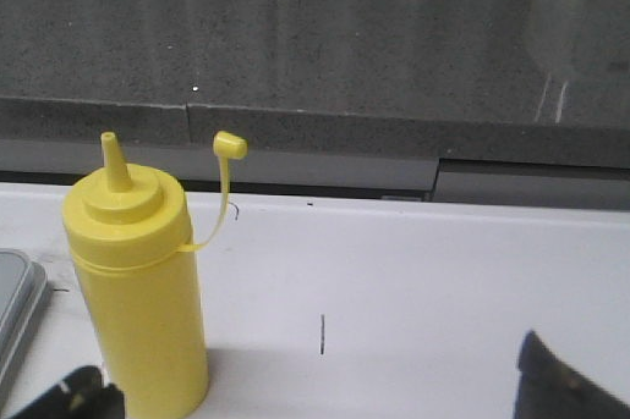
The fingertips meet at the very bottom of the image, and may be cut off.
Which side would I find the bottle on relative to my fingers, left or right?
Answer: left
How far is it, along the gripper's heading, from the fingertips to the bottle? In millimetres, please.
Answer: about 174 millimeters
